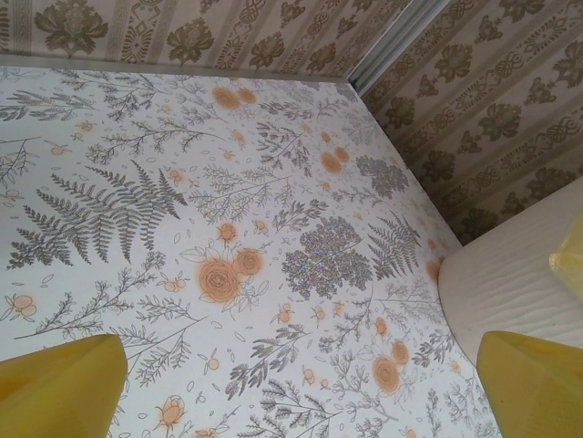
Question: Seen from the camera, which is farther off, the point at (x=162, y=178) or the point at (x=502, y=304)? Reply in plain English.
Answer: The point at (x=502, y=304), by depth.

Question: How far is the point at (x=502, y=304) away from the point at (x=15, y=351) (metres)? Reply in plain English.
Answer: Just about 0.498 meters.

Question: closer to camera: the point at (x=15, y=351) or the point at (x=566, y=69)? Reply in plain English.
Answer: Pretty sure it's the point at (x=15, y=351).

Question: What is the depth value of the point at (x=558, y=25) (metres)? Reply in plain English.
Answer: Its depth is about 0.549 meters.

